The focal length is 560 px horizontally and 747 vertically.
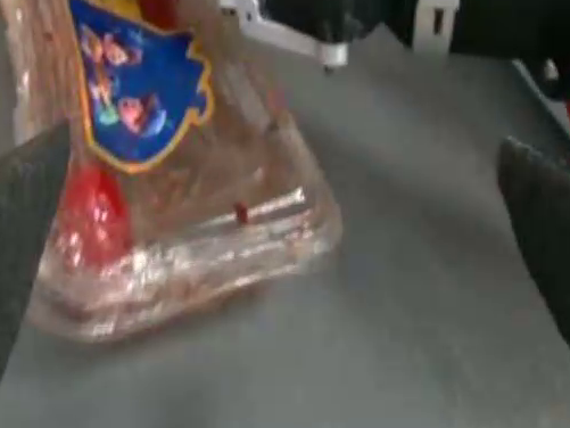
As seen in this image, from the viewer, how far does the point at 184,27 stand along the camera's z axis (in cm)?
21.2

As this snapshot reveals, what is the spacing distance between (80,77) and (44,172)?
0.072 metres

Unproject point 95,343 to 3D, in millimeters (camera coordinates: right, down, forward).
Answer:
(-55, 28, 158)

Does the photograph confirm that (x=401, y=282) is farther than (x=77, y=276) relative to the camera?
Yes

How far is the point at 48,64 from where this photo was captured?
179mm

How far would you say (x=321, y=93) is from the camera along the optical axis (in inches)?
11.01

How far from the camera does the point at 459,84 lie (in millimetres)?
353

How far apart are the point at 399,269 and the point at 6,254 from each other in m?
0.170

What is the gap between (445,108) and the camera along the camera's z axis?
1.077 ft

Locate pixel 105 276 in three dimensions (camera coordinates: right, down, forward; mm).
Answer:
(-50, 13, 152)

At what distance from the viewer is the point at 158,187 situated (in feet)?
0.569

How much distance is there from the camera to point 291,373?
18.4 cm

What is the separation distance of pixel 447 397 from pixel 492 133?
164 mm

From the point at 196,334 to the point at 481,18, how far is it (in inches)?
4.68

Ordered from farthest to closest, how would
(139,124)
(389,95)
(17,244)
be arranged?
1. (389,95)
2. (139,124)
3. (17,244)

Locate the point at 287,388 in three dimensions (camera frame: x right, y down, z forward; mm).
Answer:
(0, 41, 180)

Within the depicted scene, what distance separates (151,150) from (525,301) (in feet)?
0.586

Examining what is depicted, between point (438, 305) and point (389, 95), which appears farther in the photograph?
point (389, 95)

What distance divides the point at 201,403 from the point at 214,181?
54 mm

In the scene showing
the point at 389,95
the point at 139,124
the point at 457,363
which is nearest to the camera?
the point at 139,124

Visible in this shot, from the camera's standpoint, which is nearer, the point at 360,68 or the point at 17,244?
the point at 17,244

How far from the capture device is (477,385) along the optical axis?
219 millimetres

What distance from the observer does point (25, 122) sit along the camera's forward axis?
17.2 centimetres
